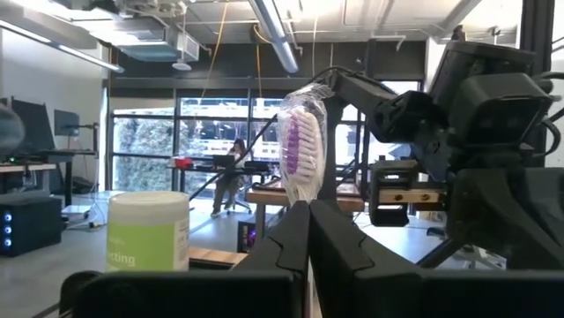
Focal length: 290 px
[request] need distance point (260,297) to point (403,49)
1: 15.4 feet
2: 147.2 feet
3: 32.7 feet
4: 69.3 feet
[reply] 1
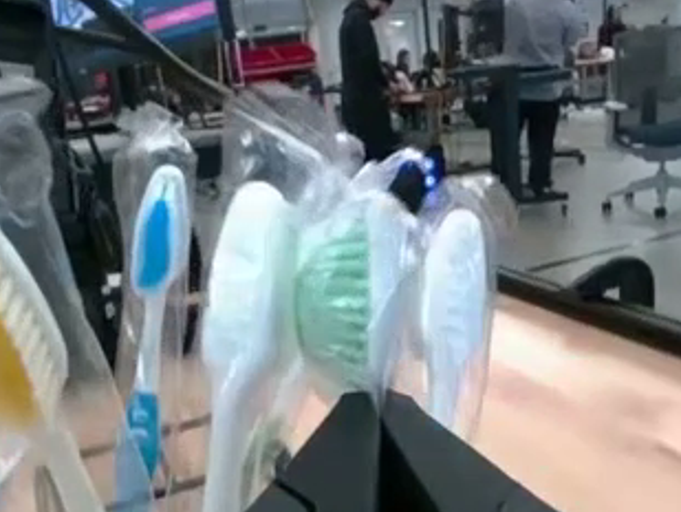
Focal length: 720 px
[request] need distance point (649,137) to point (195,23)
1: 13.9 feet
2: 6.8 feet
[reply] 1
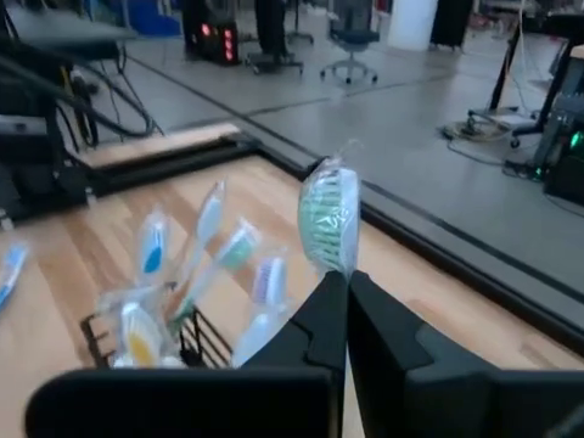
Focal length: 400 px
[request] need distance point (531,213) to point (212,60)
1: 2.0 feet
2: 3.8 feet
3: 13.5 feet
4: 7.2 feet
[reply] 3
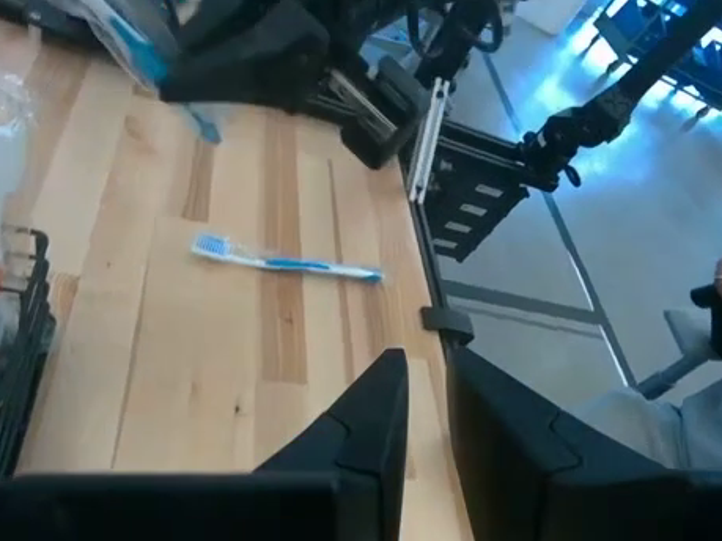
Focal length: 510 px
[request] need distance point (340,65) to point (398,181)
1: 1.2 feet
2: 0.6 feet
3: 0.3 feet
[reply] 1
